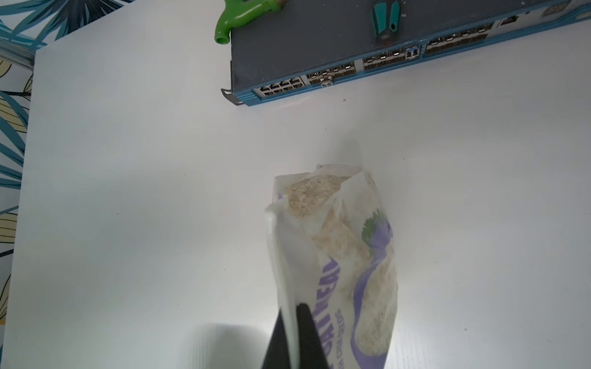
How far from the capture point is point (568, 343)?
226mm

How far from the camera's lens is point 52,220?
0.495 m

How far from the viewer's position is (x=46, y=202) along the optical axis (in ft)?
1.670

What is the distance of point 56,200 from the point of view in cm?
49.9

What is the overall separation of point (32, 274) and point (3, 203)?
21.7 centimetres

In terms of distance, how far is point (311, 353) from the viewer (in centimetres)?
7.1

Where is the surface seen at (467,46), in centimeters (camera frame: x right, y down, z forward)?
(18.8, -14.1, 26.6)

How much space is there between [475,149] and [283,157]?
0.220m

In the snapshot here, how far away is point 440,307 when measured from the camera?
260 mm

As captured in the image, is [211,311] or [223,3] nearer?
[211,311]

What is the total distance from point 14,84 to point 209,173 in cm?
66.4

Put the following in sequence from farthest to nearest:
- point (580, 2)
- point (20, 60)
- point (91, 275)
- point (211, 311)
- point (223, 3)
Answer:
point (20, 60)
point (91, 275)
point (223, 3)
point (211, 311)
point (580, 2)

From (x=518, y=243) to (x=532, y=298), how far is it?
4.6 cm

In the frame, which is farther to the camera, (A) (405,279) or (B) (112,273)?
(B) (112,273)

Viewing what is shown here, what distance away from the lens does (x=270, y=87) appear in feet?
1.054

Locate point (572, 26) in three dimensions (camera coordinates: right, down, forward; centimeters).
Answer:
(27.6, -14.7, 24.3)

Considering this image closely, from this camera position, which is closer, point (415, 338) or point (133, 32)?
point (415, 338)

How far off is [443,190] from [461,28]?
152 mm

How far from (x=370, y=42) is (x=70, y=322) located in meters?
0.638

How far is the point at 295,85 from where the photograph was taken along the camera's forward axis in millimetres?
324

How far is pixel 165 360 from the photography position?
36.9 centimetres

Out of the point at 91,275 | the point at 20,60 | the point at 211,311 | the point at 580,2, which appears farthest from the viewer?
the point at 20,60

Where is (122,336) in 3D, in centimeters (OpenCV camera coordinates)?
(-27.6, 22.5, 40.1)
